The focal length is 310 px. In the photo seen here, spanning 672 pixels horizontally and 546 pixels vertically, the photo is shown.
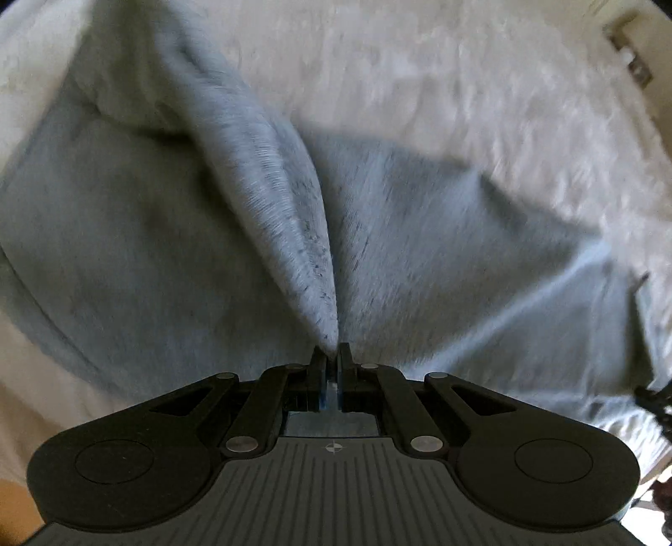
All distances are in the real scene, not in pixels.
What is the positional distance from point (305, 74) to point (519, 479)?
0.294 meters

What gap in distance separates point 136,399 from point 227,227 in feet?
0.381

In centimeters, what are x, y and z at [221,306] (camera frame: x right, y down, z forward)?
(-5.6, 1.5, 15.9)

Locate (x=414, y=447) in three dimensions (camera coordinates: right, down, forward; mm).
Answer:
(18, 35, 56)

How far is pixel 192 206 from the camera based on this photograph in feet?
0.541

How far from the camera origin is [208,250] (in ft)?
0.538

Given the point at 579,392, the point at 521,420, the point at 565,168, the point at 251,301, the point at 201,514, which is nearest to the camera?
the point at 201,514

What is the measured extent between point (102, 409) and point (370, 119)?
28.8cm

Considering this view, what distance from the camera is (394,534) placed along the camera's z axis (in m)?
0.036

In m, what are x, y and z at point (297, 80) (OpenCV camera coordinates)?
(-0.025, -0.168, 0.228)

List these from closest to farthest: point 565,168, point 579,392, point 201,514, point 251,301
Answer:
point 201,514, point 251,301, point 579,392, point 565,168

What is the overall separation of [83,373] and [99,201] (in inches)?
4.50

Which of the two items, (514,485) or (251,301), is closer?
(514,485)

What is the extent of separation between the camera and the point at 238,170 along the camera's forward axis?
0.453 ft

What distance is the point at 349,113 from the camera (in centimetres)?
22.9

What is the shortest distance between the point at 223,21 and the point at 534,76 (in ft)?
1.491

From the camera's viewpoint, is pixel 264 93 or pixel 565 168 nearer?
pixel 264 93

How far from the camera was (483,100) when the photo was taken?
279mm

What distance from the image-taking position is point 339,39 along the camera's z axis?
0.834 feet

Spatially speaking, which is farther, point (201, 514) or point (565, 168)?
point (565, 168)

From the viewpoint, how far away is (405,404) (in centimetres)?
7.5

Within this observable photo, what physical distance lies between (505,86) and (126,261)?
449mm

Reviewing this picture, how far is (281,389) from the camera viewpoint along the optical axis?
0.280 ft
